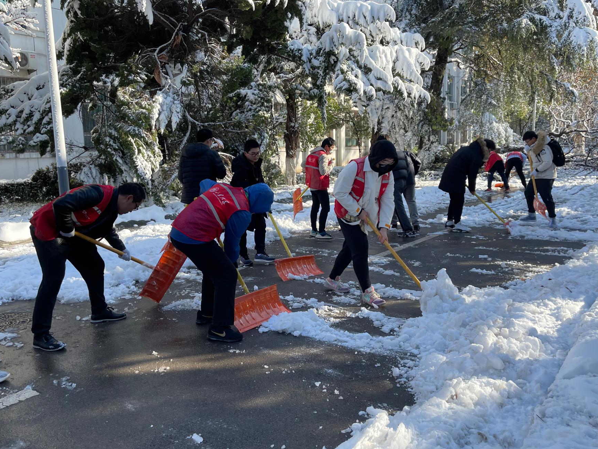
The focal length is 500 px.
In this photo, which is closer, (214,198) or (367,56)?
(214,198)

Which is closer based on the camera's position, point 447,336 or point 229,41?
point 447,336

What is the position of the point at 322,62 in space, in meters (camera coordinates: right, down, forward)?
(0.65, -4.45, 13.64)

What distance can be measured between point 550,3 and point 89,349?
64.2 feet

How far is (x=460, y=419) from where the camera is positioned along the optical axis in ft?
9.55

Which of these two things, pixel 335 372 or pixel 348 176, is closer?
pixel 335 372

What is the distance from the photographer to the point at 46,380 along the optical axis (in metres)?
3.84

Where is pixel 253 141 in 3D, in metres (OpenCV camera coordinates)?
(-0.65, -1.19, 7.16)

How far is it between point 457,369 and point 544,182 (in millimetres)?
7011

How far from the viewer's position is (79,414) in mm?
3337

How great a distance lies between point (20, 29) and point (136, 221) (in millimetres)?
11046

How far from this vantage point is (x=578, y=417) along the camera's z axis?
2798 mm

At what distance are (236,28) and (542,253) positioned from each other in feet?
31.8

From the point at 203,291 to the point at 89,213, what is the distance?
1287mm

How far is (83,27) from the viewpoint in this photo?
39.1ft

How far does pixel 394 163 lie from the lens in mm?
5020

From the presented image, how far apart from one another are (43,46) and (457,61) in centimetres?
1788

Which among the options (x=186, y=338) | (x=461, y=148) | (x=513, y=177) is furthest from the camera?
(x=513, y=177)

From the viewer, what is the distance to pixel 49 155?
18.9m

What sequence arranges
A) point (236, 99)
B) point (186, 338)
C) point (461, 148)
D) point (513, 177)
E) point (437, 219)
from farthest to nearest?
point (513, 177), point (236, 99), point (437, 219), point (461, 148), point (186, 338)

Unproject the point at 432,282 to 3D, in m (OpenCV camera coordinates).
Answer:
(1.35, 0.58, 5.02)

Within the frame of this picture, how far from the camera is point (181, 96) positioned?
12.4 metres

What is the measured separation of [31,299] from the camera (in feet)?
19.5
